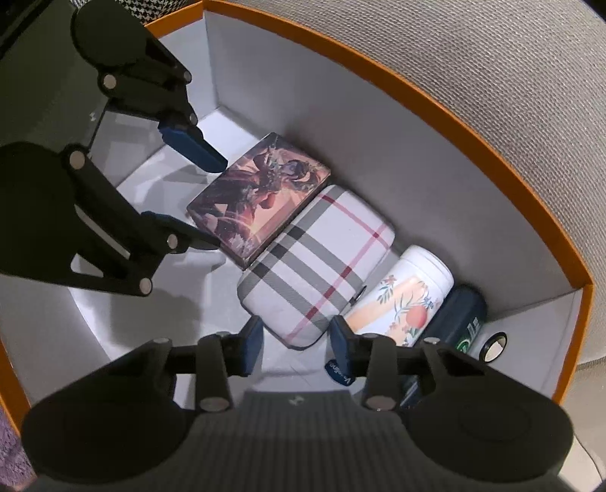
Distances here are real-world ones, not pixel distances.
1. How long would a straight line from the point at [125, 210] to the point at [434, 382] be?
That's roughly 125mm.
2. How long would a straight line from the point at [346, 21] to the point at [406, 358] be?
That's roughly 182mm.
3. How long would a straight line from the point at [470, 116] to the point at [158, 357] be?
That's roughly 181mm.
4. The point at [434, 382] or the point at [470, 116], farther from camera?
My answer is the point at [470, 116].
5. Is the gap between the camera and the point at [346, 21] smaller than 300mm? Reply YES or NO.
YES.
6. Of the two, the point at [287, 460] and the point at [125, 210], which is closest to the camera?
The point at [287, 460] is closest.
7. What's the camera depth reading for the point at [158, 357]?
Looks like 73mm.
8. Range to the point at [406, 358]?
Depth: 82mm.
